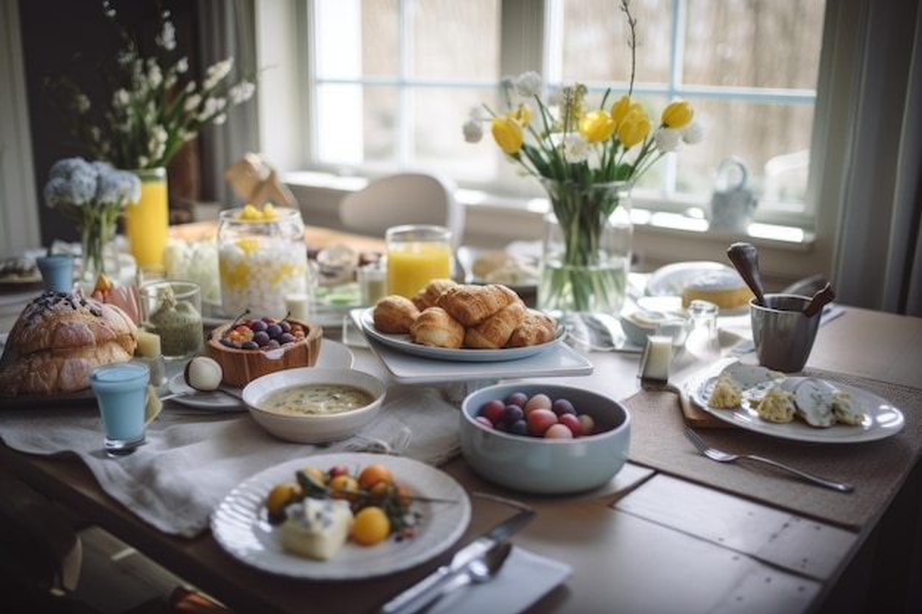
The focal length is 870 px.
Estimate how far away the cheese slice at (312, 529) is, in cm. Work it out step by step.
Opposite edges: (280, 528), (350, 528)
True size ~ 6.9 cm
Apparent size = 350 - 280 = 70 px
Distance = focal length * true size / apparent size = 870 * 6.9 / 70 = 85.8 cm
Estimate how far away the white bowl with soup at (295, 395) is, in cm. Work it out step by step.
Opposite edges: (241, 395), (385, 395)
True size ~ 19.6 cm
Apparent size = 385 - 241 = 144 px
Distance = focal length * true size / apparent size = 870 * 19.6 / 144 = 118.4 cm
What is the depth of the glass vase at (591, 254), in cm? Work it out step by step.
Opposite edges: (585, 186), (585, 312)
True size ~ 24.8 cm
Apparent size = 312 - 186 = 126 px
Distance = focal length * true size / apparent size = 870 * 24.8 / 126 = 171.2 cm
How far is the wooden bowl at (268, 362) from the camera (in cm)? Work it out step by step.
Opposite edges: (206, 352), (321, 344)
True size ~ 17.4 cm
Apparent size = sqrt((321 - 206)**2 + (352 - 344)**2) = 115 px
Distance = focal length * true size / apparent size = 870 * 17.4 / 115 = 131.6 cm
